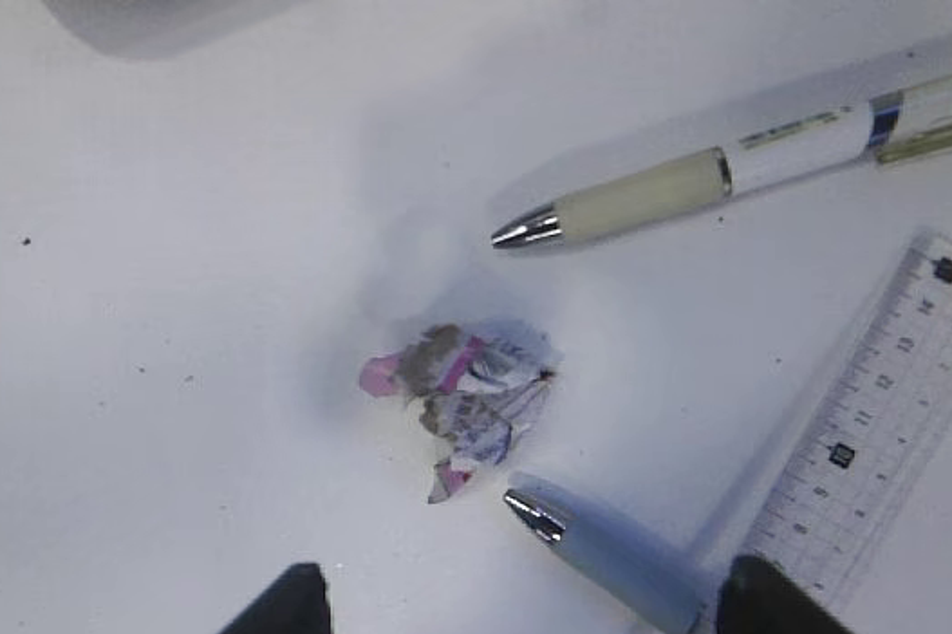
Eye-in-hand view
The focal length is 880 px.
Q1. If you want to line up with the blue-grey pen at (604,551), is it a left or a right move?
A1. right

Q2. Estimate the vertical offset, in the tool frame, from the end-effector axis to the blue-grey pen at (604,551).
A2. down 1.9 inches

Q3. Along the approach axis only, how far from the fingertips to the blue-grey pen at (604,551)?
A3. 3.1 inches

